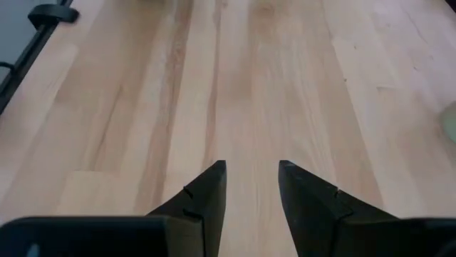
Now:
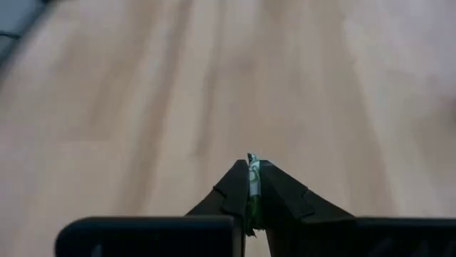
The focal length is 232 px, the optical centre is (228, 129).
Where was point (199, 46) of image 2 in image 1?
[205, 68]
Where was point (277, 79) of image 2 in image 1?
[280, 97]
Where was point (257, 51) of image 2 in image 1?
[260, 70]
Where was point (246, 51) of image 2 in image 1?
[250, 70]
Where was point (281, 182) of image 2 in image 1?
on the gripper
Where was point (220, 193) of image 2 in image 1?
on the gripper
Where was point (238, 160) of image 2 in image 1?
on the gripper
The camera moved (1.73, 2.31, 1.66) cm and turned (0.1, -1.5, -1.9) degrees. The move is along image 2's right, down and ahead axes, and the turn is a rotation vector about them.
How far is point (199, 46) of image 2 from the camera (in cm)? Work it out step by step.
In image 1: (205, 68)
Lens distortion: small
Without the rotation = (205, 68) rotated by (-0.1, 1.5, 1.9) degrees = (213, 68)
Disparity in y = 68 - 46 = 22 px
Pixels from centre = 68 - 129 = -61 px
Depth = (focal length * move down - pixels from centre * move ahead) / disparity = (232 * 2.31 - (-61) * 1.66) / 22 = (535.92 - (-101.26)) / 22 = 637.18 / 22 = 29.0 cm
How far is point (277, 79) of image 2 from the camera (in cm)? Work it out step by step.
In image 1: (280, 97)
Lens distortion: small
Without the rotation = (280, 97) rotated by (-0.1, 1.5, 1.9) degrees = (287, 99)
Disparity in y = 99 - 79 = 20 px
Pixels from centre = 99 - 129 = -30 px
Depth = (focal length * move down - pixels from centre * move ahead) / disparity = (232 * 2.31 - (-30) * 1.66) / 20 = (535.92 - (-49.8)) / 20 = 585.72 / 20 = 29.3 cm
